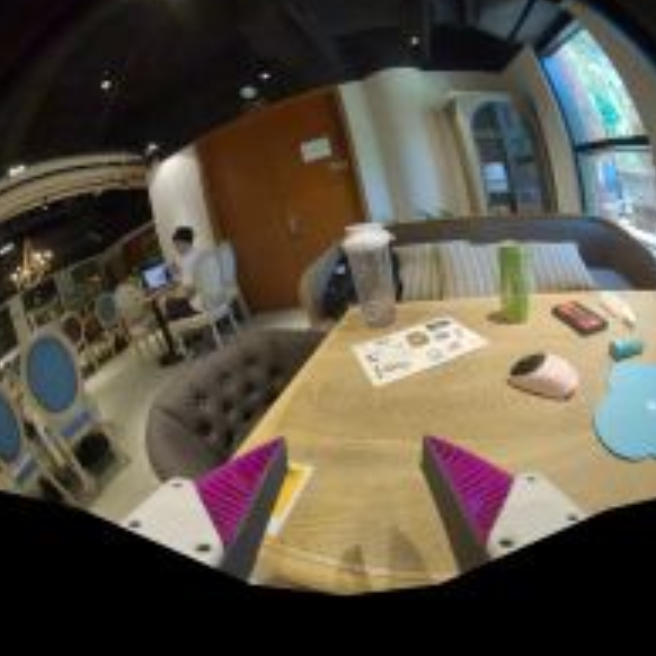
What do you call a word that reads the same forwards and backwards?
It is called a palindrome, and "level" is one example.
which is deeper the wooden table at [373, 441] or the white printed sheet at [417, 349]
The white printed sheet.
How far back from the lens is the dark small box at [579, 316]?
40.7 cm.
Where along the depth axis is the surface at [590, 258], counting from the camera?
105.6 cm.
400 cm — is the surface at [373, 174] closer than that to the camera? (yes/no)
Yes.
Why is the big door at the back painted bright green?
It isn't green; it's brown.
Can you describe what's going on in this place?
It looks like a café or lounge with a dark ceiling, a padded sofa and several chairs. A wooden table in front holds assorted small items, while a person sits at another table with a laptop in the background.
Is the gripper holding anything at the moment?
No, its two jaws are open with nothing held between them.
